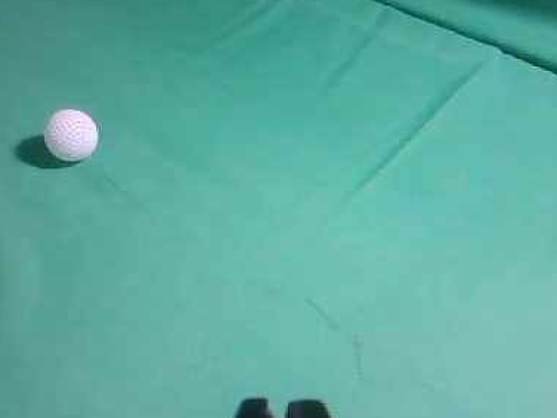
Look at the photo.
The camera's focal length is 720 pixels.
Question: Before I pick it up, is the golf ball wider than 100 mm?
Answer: no

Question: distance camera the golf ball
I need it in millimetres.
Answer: 563 mm

